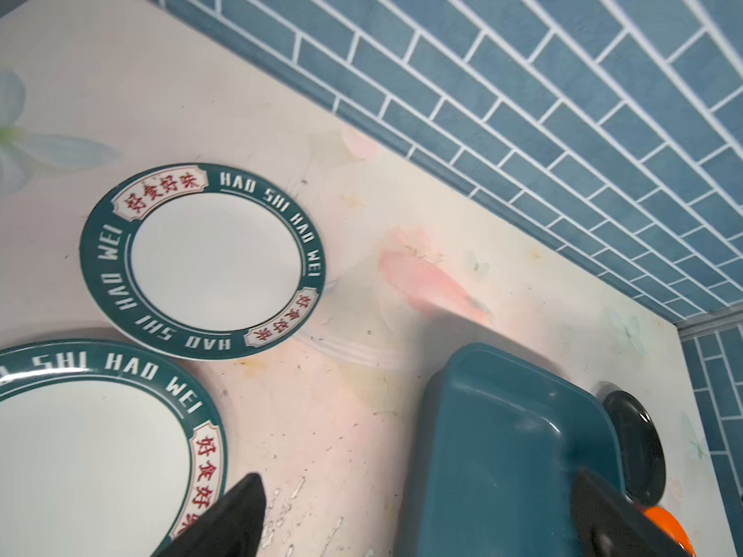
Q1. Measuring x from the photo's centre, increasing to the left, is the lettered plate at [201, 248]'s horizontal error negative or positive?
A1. positive

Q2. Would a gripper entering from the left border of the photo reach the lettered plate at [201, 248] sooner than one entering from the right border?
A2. yes

